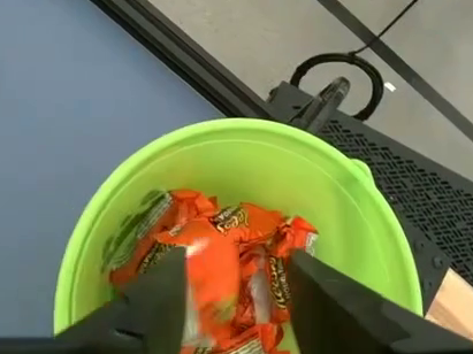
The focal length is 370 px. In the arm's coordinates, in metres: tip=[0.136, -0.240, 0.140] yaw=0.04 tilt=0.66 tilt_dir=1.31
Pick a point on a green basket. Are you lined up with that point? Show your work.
Green basket: pixel (230, 247)
Spot straight below the gripper: (195, 274)
Gap right in the picture ≈ 0.019 m
Gap up in the picture ≈ 0.013 m
Picture right, in the arm's axes = (cos(yaw), sin(yaw)) = (cos(0.04), sin(0.04)) = (0.999, 0.040)
Picture up, in the arm's axes = (-sin(yaw), cos(yaw)) = (-0.040, 0.999)
Move = gap right × picture right + gap up × picture up = 0.019 × (0.999, 0.040) + 0.013 × (-0.040, 0.999) = (0.018, 0.014) m
Goal = tip + move = (0.136, -0.240) + (0.018, 0.014) = (0.154, -0.226) m
Distance to move = √(0.018² + 0.014²) = 0.023 m
Lined up (within 0.02 m)? 0.023 ≥ 0.02, so no
